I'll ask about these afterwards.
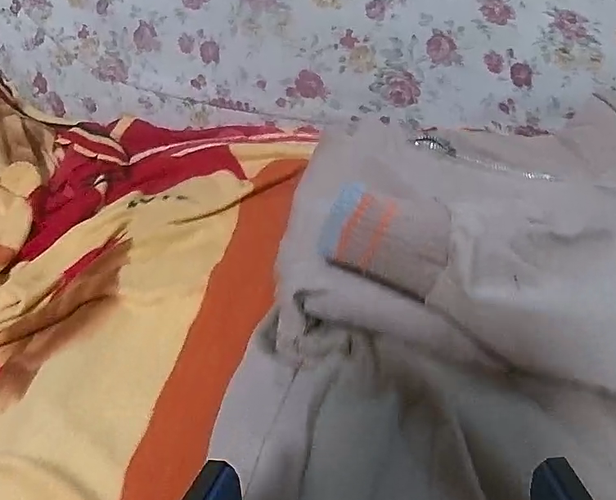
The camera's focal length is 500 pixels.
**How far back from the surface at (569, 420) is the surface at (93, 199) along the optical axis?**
approximately 22.5 cm

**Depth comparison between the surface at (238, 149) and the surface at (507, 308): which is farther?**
the surface at (238, 149)

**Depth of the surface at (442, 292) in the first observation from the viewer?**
approximately 18.5 cm

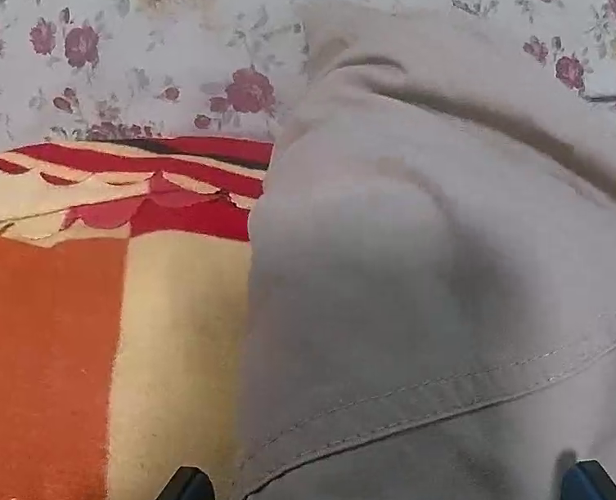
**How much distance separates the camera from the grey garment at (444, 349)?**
approximately 11.0 cm

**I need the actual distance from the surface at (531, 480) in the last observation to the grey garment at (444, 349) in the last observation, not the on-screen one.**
approximately 3.6 cm

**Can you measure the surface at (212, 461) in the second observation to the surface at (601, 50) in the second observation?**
approximately 28.5 cm

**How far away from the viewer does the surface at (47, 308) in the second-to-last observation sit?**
approximately 25.8 cm

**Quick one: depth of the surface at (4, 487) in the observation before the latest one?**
approximately 17.3 cm

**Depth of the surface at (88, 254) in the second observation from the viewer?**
approximately 19.9 cm

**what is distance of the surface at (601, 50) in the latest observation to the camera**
approximately 24.1 cm

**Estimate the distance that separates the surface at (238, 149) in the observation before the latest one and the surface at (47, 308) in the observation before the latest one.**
approximately 19.3 cm

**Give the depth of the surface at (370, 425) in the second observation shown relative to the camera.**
approximately 10.0 cm

